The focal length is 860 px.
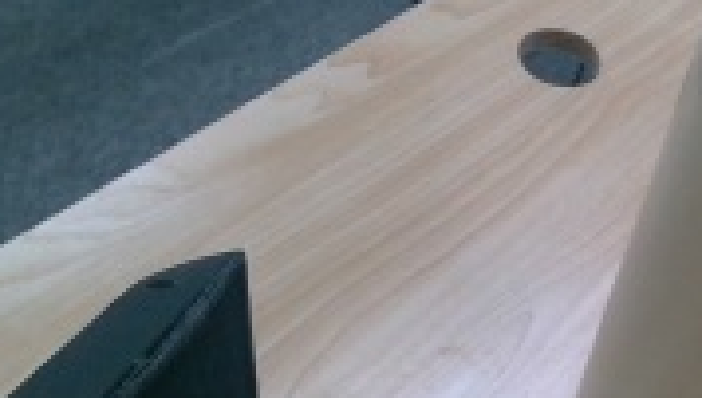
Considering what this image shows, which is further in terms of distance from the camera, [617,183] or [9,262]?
[617,183]

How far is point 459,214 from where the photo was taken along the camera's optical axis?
0.422 meters

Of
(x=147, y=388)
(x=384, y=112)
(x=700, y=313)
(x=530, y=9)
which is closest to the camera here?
(x=147, y=388)

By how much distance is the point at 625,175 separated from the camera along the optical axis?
438 millimetres

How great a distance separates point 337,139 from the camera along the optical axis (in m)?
0.452

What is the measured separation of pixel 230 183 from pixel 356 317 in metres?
0.098

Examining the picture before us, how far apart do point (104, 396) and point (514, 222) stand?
0.361 m

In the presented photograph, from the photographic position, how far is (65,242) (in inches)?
16.24

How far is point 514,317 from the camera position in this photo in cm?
38.4

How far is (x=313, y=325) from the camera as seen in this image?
0.383 metres

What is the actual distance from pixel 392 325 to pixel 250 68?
1.077 meters

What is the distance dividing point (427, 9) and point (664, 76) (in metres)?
0.146

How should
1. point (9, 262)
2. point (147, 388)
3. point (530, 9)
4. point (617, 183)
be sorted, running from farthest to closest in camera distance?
point (530, 9), point (617, 183), point (9, 262), point (147, 388)

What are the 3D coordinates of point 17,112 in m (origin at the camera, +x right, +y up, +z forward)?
(-0.471, 0.122, 1.355)

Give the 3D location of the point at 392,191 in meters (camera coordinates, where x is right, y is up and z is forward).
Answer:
(0.022, 0.004, 0.431)

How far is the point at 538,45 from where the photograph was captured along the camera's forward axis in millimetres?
504

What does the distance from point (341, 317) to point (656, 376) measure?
0.650ft

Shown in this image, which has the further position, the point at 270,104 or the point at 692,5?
the point at 692,5

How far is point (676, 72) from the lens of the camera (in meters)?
0.488

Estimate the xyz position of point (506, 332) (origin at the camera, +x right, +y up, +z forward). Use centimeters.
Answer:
(7.0, -6.1, 38.0)

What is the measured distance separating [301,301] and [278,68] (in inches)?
41.64

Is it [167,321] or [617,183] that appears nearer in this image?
[167,321]

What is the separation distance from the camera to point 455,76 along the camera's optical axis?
1.583 ft
